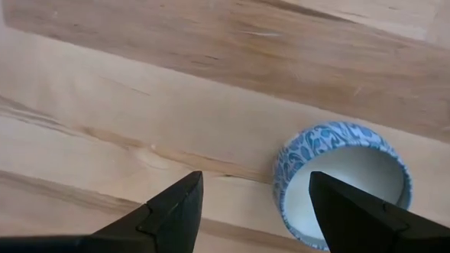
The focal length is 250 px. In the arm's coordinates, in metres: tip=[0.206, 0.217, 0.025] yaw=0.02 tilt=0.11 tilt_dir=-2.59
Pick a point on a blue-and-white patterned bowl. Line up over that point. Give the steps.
Blue-and-white patterned bowl: at (358, 170)
Where the gripper would land: (262, 145)
Offset right in the picture: about 0.048 m
Offset up in the picture: about -0.003 m
Picture right, in the arm's axes = (cos(yaw), sin(yaw)) = (cos(0.02), sin(0.02)) = (1.000, 0.020)
Picture up, in the arm's axes = (-sin(yaw), cos(yaw)) = (-0.020, 1.000)
Move = offset right * picture right + offset up * picture up = 0.048 * (1.000, 0.020) + (-0.003) * (-0.020, 1.000) = (0.048, -0.002) m
Target = tip + move = (0.206, 0.217) + (0.048, -0.002) = (0.254, 0.215) m
Length of the move = sqrt(0.048^2 + (-0.002)^2) = 0.048 m
Lined up before moving (within 0.02 m)? 0.048 >= 0.02, so no
